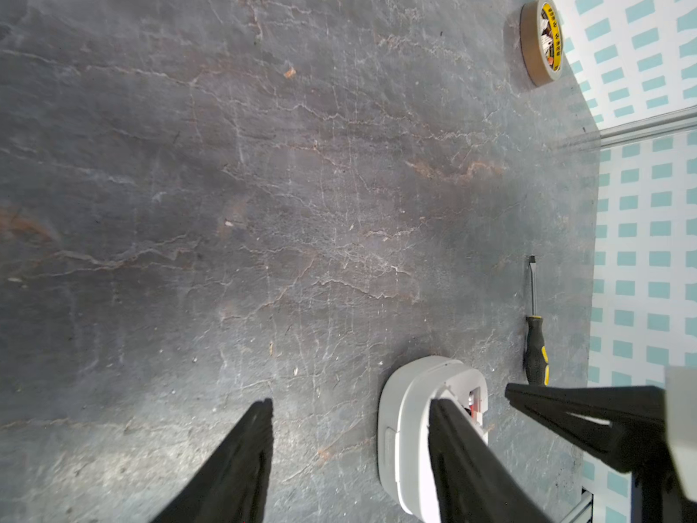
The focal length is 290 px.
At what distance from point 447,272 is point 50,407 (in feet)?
0.847

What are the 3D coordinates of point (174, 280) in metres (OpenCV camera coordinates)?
(-0.078, 0.008, 0.130)

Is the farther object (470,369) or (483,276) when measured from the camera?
(483,276)

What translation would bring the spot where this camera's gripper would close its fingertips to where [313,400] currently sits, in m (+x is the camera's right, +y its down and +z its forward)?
(-0.020, 0.030, 0.081)

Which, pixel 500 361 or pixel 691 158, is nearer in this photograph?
pixel 500 361

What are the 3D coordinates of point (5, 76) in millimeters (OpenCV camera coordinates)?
(-118, -59, 97)

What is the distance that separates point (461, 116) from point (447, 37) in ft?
0.217

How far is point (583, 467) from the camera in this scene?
62.0 centimetres

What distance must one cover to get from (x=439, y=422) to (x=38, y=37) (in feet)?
0.596

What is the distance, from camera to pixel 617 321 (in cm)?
62.7

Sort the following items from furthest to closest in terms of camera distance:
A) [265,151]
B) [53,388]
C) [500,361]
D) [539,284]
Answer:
[539,284], [500,361], [265,151], [53,388]

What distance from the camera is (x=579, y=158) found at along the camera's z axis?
0.549 metres

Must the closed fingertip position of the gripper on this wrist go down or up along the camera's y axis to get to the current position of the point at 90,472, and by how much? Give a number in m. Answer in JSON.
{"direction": "down", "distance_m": 0.029}

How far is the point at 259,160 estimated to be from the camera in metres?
0.154

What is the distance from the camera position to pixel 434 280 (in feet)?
0.831

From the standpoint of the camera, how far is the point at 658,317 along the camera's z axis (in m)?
0.587

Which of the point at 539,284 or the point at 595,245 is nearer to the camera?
the point at 539,284

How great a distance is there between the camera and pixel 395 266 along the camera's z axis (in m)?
0.222

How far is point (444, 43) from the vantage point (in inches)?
10.27

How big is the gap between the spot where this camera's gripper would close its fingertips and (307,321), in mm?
83

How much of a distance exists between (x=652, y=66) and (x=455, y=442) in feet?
2.603

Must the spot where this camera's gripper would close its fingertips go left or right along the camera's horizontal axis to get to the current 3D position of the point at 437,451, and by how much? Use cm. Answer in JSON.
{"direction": "right", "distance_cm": 2.5}

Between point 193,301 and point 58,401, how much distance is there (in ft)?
0.179

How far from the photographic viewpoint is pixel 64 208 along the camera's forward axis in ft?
0.353

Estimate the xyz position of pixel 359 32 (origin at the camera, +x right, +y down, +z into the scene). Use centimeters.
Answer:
(0.8, -14.6, 19.6)

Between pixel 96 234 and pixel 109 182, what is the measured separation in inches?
0.80

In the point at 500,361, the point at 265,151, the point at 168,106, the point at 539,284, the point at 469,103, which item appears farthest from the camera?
the point at 539,284
